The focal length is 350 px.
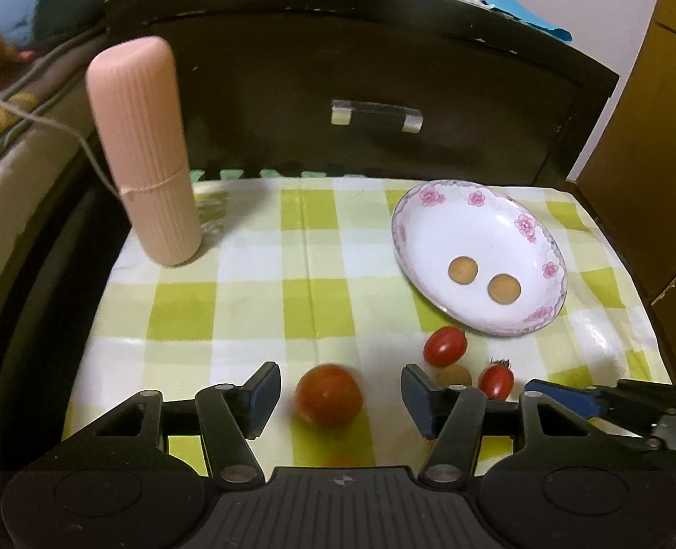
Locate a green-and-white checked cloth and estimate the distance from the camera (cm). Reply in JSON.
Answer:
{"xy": [251, 302], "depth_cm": 27.7}

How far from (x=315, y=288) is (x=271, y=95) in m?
0.196

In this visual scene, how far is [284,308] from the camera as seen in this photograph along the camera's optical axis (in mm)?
278

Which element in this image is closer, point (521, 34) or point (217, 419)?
point (217, 419)

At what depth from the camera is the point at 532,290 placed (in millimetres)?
303

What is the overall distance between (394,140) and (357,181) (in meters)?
0.062

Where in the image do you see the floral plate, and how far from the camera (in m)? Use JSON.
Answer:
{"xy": [437, 209], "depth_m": 0.350}

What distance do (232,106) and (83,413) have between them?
1.013 ft

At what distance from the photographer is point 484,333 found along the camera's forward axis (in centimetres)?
28.3

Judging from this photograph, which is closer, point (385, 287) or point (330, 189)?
point (385, 287)

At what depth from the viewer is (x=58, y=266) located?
0.232 metres

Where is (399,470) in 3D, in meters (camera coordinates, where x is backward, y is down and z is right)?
(-0.060, 0.039, 0.012)

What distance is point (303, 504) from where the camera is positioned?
0.050 metres

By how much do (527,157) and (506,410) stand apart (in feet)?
1.254

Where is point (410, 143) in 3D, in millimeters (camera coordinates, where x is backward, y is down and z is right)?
(-358, -145, 79)

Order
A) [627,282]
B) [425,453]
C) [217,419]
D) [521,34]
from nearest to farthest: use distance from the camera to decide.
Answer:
1. [217,419]
2. [425,453]
3. [521,34]
4. [627,282]

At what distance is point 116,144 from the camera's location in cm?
17.9

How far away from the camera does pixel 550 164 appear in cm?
37.0

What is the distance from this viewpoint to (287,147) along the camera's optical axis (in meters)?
0.357
